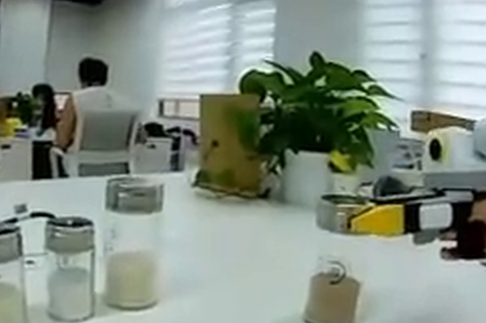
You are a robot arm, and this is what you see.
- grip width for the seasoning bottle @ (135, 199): 5.1 cm
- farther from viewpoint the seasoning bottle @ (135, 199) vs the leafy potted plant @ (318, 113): the leafy potted plant
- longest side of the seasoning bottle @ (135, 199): 12.6 cm
